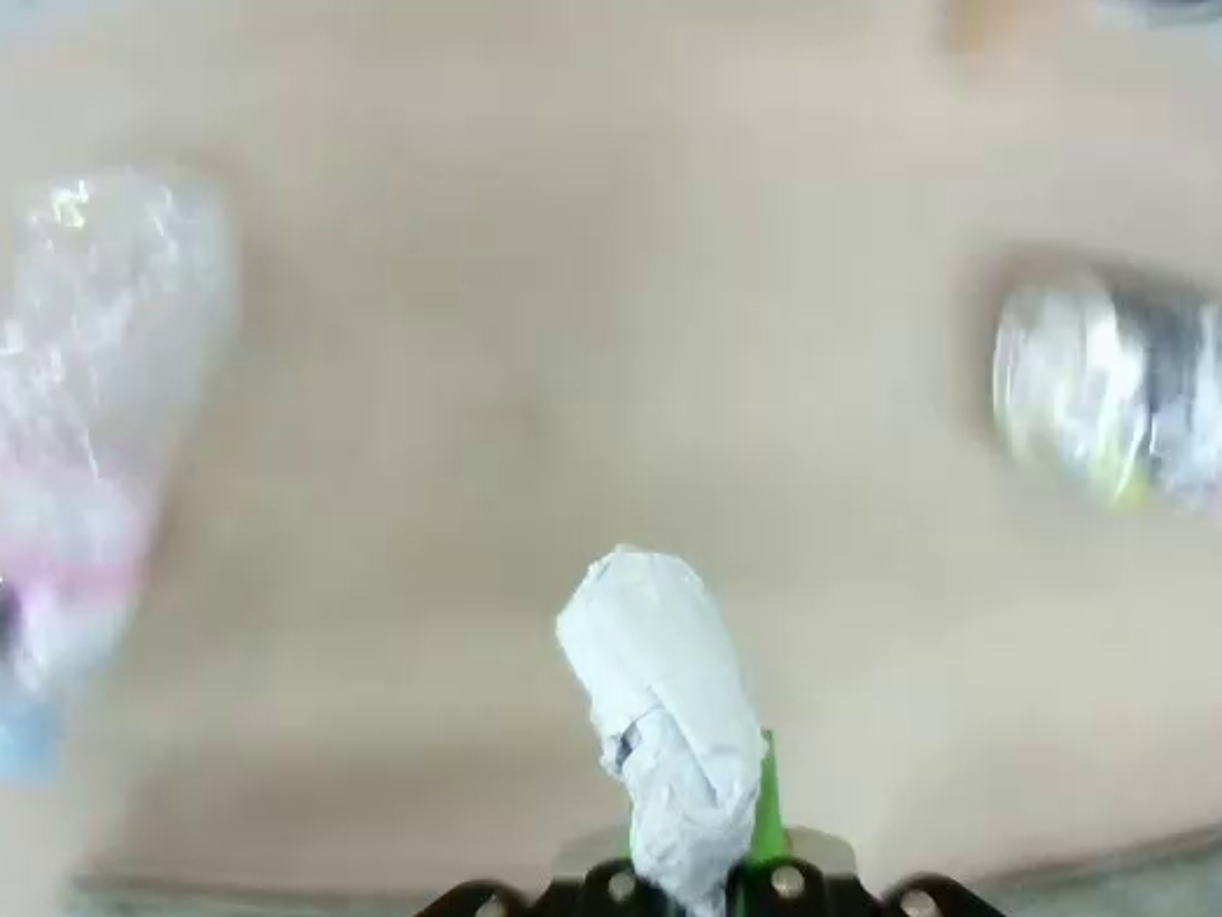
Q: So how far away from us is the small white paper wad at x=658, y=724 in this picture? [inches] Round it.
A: It's about 5 in away.
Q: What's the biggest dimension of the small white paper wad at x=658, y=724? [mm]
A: 51 mm, roughly.
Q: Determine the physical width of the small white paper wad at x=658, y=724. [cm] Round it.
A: About 2 cm, judging by the image.
